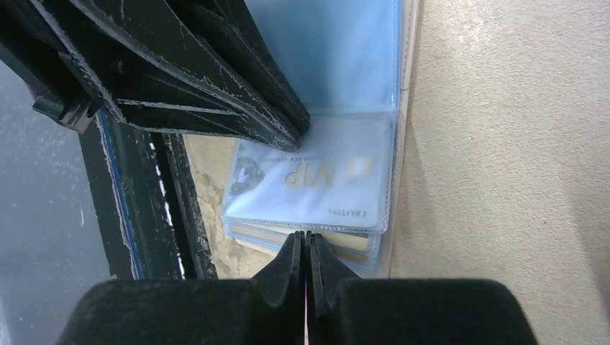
Q: Determine whether the surface at (197,44) or the surface at (307,208) is closer to the camera.
A: The surface at (197,44).
Q: Guess how far the surface at (198,128) is from the lens. [millimetres]
A: 147 mm.
Q: Where along the depth axis is the surface at (249,96), counting from the camera? [millimetres]
A: 122 mm.
Q: what is distance of the surface at (577,255) to the camera
[millimetres]
A: 119 mm.
Q: The surface at (307,208) to the surface at (197,44), how far? [millimetres]
A: 85 mm.
Q: between the surface at (248,29) and the surface at (187,53) which is further from camera
A: The surface at (248,29).
